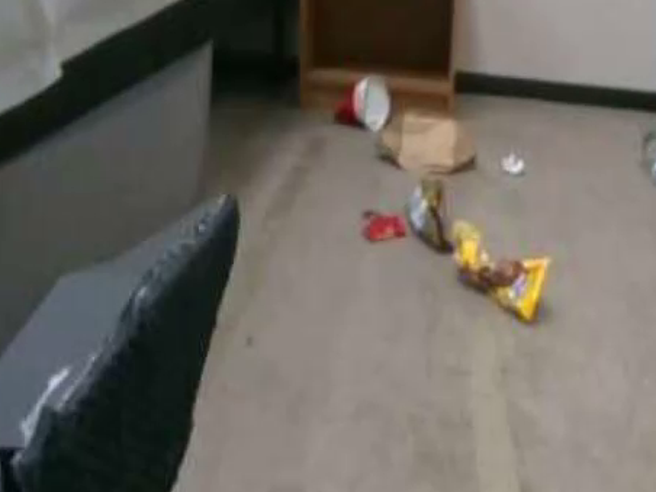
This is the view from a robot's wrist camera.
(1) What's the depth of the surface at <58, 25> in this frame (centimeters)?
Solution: 72 centimeters
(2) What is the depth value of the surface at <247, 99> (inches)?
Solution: 69 inches
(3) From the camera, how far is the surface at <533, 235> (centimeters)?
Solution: 117 centimeters
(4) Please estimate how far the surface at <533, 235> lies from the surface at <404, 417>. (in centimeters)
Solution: 52 centimeters
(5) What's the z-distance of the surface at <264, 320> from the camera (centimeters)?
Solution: 91 centimeters
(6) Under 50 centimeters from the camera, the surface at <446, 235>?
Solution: nope
